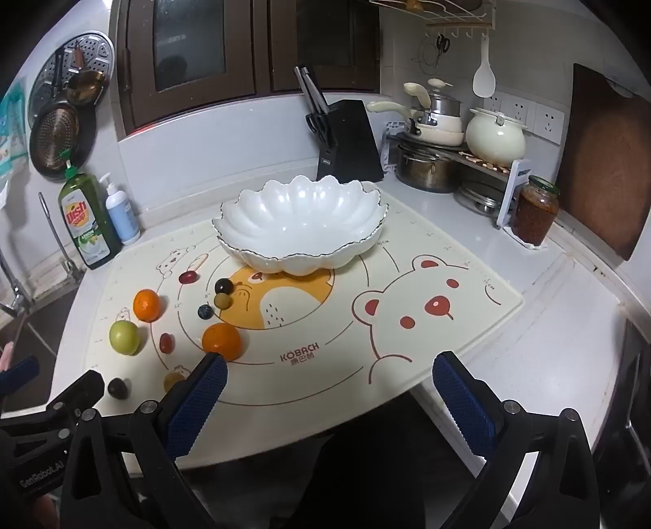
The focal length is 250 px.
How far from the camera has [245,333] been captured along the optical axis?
0.964ft

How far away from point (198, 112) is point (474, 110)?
2.171 ft

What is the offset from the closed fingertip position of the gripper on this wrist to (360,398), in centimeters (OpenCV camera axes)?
(3.0, 8.2, 10.2)

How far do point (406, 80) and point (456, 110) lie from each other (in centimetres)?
22.7

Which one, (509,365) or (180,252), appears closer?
(509,365)

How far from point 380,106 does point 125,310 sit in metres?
0.656

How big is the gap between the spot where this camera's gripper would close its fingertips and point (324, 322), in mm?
179

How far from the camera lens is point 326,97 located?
55.8 cm

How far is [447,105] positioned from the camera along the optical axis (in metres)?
0.480

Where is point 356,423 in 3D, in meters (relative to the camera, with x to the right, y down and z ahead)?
(0.027, 0.144, 0.223)

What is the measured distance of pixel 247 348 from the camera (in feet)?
0.912

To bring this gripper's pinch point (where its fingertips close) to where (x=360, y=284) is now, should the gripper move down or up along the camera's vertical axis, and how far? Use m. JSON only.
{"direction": "up", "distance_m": 0.030}

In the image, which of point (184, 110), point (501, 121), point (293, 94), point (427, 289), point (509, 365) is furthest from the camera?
point (293, 94)

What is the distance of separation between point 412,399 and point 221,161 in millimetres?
640

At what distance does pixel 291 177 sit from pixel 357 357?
551 millimetres

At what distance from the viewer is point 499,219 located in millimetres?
456

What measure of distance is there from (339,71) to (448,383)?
0.826 metres

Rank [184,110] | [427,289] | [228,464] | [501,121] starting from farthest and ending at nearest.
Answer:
[184,110] > [501,121] > [427,289] > [228,464]

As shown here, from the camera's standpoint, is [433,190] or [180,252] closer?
[180,252]

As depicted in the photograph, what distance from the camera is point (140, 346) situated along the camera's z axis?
0.884 ft

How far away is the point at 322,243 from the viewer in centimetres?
42.3

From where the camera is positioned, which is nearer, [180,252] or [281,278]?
[281,278]

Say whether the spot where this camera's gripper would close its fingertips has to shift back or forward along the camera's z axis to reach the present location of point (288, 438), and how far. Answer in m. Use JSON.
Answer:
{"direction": "forward", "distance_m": 0.071}

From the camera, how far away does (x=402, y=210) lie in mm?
535

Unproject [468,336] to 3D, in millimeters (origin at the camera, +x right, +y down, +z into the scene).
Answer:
(177, 72, 279)

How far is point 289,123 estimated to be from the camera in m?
0.561

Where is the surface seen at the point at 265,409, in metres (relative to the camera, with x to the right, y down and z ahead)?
(-0.063, 0.130, 0.223)
